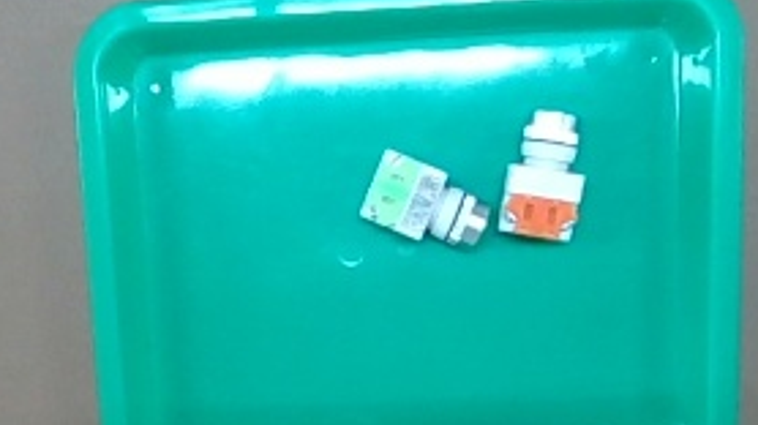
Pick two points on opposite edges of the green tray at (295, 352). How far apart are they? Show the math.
Actual span ≈ 32.4 cm
Opposite edges: (91, 258), (739, 227)
Span in the image = √((739 − 91)² + (258 − 227)²) = 649 px
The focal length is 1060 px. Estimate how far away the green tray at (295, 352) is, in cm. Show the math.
Depth = focal length × actual span / span in the image = 1060 × 32.4 / 649 = 52.9 cm
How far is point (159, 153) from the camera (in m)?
0.56
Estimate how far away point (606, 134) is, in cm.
54.3
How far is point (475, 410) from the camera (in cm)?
57.5
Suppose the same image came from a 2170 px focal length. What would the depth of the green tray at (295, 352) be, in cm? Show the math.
Depth = focal length × actual span / span in the image = 2170 × 32.4 / 649 = 108.3 cm
